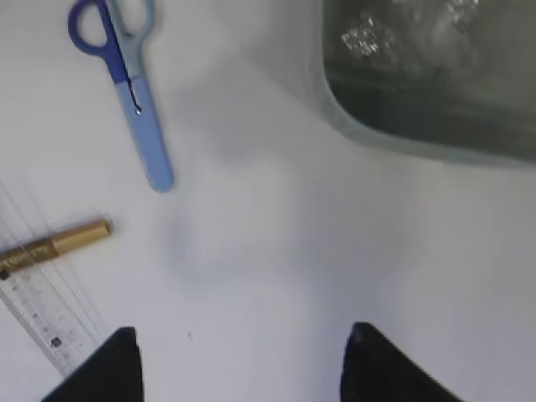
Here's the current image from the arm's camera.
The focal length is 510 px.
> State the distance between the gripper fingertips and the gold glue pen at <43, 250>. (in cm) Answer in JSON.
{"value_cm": 22}
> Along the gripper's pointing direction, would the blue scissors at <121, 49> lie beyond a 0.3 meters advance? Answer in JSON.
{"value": false}
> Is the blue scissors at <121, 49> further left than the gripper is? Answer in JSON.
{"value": true}
